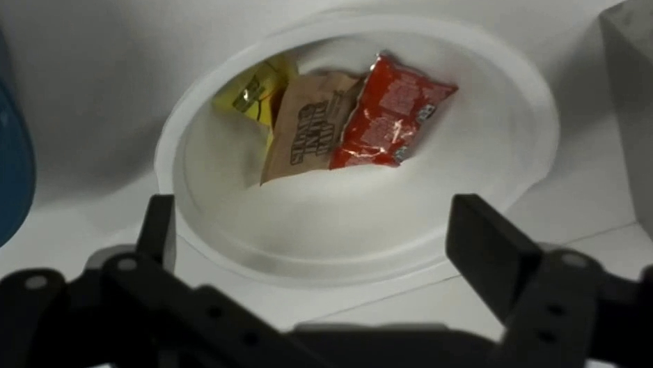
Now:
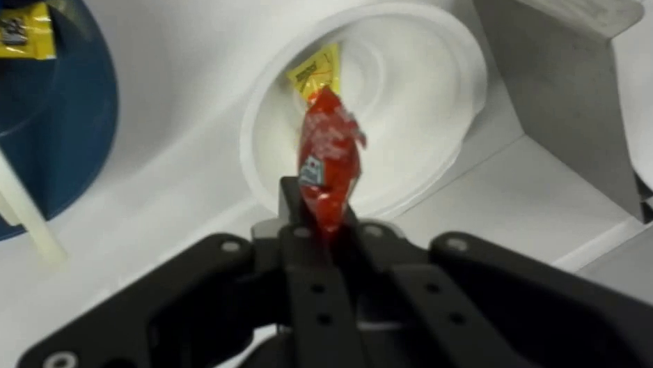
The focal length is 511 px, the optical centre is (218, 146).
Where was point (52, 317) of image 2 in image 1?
hidden
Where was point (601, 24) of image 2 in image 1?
out of view
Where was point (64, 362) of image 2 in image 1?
on the gripper
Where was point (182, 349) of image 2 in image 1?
on the gripper
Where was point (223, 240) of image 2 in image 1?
on the gripper
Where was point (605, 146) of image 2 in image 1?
out of view
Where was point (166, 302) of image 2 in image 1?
on the gripper
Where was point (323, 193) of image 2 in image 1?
on the gripper
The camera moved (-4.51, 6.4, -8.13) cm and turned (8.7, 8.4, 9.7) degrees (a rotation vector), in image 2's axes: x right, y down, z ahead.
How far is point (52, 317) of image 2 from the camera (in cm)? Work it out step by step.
In image 1: hidden, so can't triangulate
Depth ≈ 41.8 cm
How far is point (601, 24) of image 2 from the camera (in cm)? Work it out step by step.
In image 1: out of view, so can't triangulate
Depth ≈ 24.0 cm
